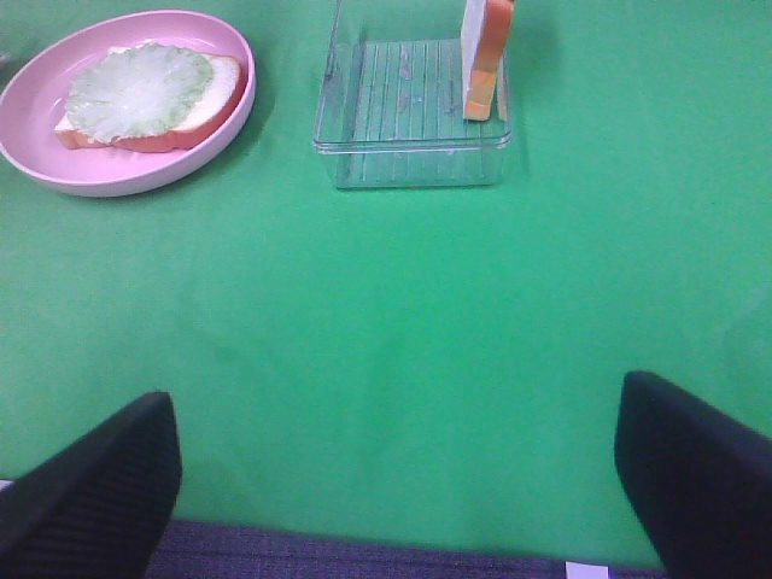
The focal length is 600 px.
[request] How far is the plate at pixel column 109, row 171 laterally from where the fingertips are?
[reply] 20.1 cm left to line up with the plate.
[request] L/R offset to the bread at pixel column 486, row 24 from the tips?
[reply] 7.1 cm right, more or less.
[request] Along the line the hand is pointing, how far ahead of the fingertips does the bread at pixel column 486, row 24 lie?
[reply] Around 31.9 cm to go.
